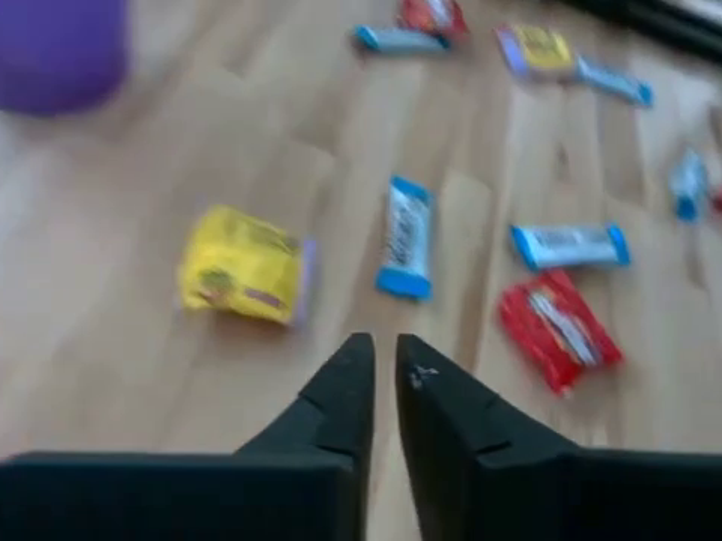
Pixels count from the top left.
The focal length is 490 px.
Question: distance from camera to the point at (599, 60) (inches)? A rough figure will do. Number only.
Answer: 21

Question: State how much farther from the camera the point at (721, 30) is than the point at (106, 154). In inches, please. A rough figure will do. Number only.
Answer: 12

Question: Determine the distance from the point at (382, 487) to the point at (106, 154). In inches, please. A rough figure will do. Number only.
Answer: 10

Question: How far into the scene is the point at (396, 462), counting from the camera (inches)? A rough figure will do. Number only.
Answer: 10

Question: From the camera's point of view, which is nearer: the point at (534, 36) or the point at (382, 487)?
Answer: point at (382, 487)

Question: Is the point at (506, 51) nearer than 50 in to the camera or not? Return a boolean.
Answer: true

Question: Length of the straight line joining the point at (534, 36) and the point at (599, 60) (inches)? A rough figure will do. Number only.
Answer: 3

